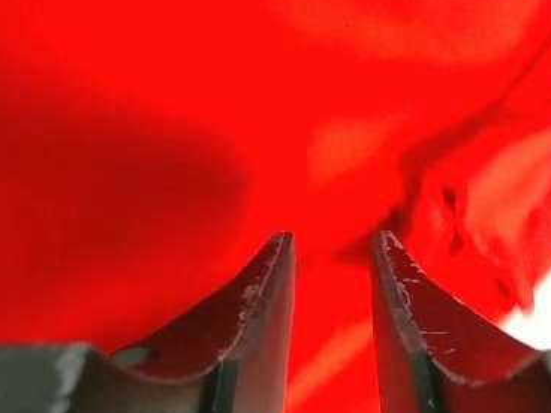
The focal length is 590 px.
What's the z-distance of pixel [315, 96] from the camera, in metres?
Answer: About 0.152m
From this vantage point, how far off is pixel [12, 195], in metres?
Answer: About 0.114m
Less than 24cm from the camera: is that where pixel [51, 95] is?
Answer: Yes
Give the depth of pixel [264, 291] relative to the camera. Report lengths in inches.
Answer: About 4.1in
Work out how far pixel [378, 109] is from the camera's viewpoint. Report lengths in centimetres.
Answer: About 17.0cm
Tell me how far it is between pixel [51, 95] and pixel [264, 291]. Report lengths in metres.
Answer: About 0.053m
